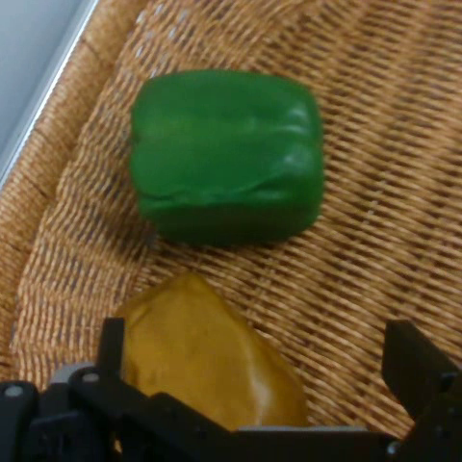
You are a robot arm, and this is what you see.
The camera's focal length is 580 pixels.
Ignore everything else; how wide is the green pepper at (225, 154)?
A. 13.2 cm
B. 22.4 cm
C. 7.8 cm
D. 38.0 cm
C
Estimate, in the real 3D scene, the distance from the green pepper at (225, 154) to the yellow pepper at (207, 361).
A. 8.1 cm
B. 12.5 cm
A
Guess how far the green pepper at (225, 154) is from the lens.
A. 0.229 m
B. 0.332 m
A
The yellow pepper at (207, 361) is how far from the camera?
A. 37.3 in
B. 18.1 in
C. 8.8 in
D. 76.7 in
C
